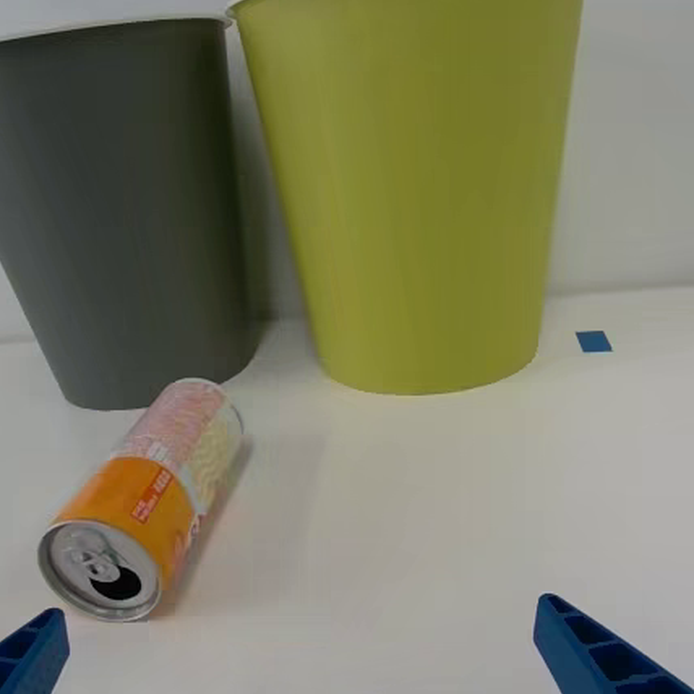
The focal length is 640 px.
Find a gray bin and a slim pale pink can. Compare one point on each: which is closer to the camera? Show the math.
Gray bin: pixel (111, 209), depth ≈ 37.8 cm
Slim pale pink can: pixel (148, 498), depth ≈ 25.6 cm
Compare the depths: 25.6 < 37.8
Closer: slim pale pink can
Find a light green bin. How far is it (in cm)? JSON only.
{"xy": [420, 164], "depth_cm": 32.9}
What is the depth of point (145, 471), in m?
0.27
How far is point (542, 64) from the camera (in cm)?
31.4
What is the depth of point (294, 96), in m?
0.33
